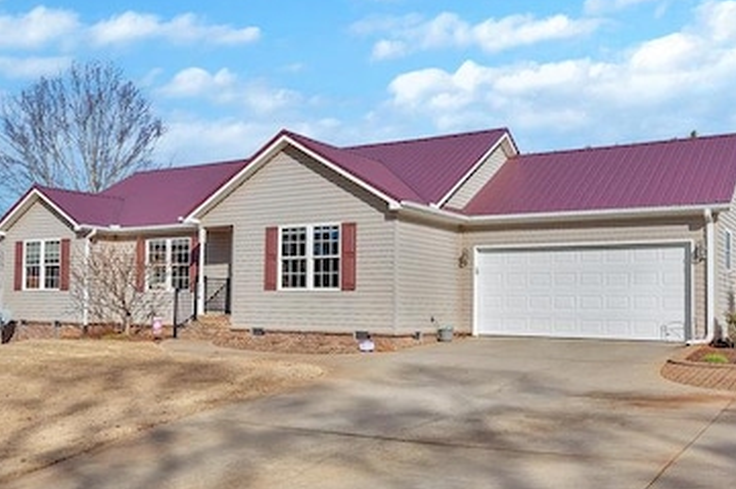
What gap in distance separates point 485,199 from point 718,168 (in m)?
5.17

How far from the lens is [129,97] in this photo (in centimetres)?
4205

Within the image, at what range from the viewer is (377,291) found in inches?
711

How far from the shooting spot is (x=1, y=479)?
284 inches

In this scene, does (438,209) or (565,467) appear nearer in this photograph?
(565,467)

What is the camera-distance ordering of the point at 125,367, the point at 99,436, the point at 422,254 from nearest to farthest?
the point at 99,436 < the point at 125,367 < the point at 422,254

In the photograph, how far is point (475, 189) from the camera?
69.7 ft

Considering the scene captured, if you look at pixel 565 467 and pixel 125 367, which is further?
pixel 125 367

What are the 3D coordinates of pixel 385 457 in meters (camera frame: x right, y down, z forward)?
(0.16, 2.00, 7.81)

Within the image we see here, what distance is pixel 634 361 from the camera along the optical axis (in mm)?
15102

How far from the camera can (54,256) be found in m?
24.4

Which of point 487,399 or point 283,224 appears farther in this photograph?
point 283,224

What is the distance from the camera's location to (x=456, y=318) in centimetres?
2001

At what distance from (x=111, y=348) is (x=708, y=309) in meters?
12.5

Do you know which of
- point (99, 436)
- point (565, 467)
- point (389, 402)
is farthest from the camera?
point (389, 402)

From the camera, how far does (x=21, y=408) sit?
10.4m

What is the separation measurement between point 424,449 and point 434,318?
11066 millimetres

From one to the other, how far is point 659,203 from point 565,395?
25.9 ft

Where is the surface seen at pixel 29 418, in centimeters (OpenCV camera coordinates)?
(-405, 208, 976)

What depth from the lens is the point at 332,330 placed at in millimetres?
18506

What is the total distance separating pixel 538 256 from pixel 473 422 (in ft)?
33.8

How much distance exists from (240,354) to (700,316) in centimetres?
945

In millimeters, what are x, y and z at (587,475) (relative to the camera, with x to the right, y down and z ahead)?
(1772, 1872, 6826)
